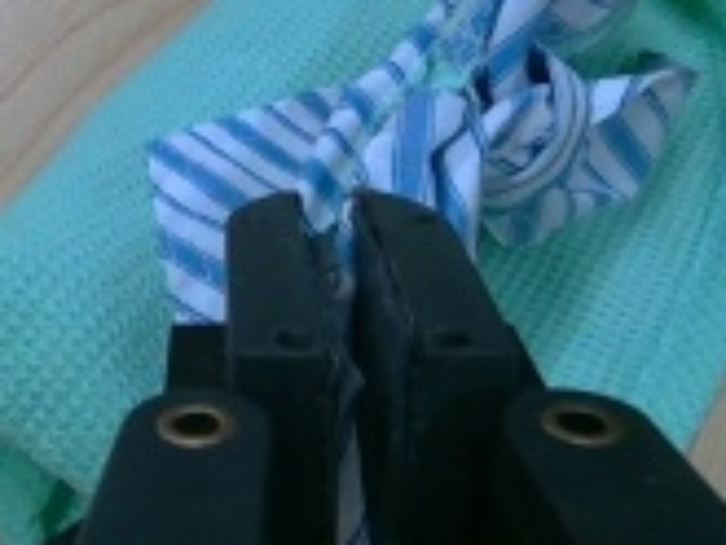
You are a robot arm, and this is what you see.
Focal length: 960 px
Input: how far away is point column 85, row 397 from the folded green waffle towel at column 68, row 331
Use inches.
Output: 0.5 in
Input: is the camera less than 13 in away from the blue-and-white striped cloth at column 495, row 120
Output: yes
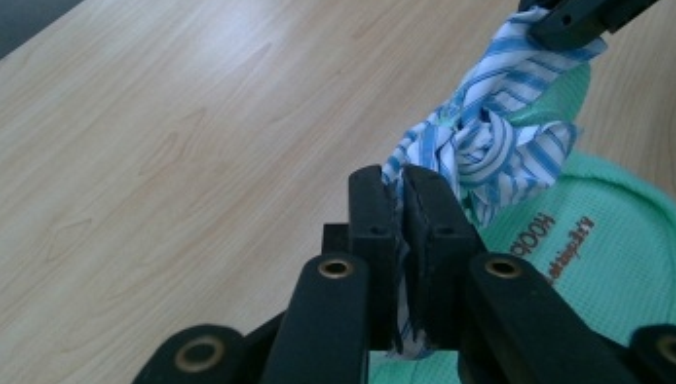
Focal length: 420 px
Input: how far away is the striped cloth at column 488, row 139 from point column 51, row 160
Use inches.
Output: 11.0 in
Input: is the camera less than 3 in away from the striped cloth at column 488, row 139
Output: no
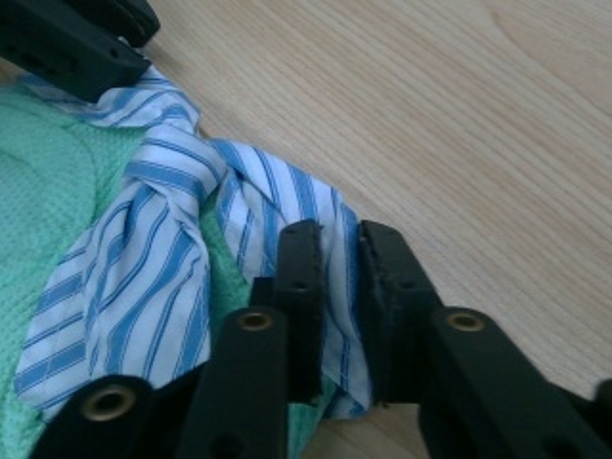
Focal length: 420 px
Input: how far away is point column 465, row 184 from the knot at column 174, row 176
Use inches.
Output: 3.1 in
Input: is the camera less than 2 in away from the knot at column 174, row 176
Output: no
